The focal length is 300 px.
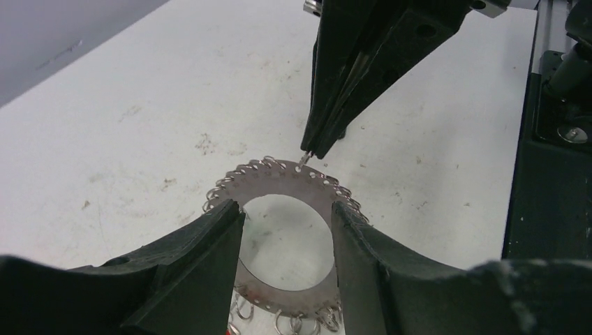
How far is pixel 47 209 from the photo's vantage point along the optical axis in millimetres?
348

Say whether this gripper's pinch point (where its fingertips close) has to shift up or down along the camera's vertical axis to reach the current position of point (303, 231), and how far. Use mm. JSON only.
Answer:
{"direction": "down", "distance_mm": 44}

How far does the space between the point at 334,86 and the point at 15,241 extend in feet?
1.256

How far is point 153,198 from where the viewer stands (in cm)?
34.7

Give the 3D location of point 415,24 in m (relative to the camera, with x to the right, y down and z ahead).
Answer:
(0.050, -0.061, 0.123)

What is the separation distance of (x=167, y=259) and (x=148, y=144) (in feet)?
1.206

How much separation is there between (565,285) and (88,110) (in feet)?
1.813

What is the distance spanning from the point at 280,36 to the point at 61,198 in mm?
416

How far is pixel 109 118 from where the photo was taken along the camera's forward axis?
43.8 centimetres

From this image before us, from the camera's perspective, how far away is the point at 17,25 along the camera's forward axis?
0.496 meters

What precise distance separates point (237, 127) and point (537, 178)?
359 millimetres

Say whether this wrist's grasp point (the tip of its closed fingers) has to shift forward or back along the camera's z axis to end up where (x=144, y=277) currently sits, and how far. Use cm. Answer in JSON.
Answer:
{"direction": "back", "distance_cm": 9.2}

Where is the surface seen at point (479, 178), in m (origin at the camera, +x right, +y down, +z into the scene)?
(0.206, 0.008, 0.333)

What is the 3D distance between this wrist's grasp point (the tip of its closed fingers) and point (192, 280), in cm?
7.3

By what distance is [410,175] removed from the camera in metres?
0.342

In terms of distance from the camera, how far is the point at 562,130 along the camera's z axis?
35.7 cm

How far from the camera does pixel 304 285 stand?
0.907ft

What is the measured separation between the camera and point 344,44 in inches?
5.67

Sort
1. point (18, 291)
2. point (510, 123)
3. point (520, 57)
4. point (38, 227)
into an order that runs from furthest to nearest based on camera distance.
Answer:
1. point (520, 57)
2. point (510, 123)
3. point (38, 227)
4. point (18, 291)

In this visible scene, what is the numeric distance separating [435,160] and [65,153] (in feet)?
1.563

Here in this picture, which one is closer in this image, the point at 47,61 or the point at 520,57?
the point at 520,57

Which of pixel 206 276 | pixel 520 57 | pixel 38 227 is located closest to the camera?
pixel 206 276

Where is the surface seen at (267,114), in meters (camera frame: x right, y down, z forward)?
(-0.037, -0.078, 0.418)

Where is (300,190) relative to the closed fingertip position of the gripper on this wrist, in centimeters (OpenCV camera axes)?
(1.0, -0.3, 7.3)

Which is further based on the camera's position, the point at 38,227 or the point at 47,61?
the point at 47,61

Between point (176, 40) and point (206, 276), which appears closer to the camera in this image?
point (206, 276)

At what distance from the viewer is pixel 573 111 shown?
1.217ft
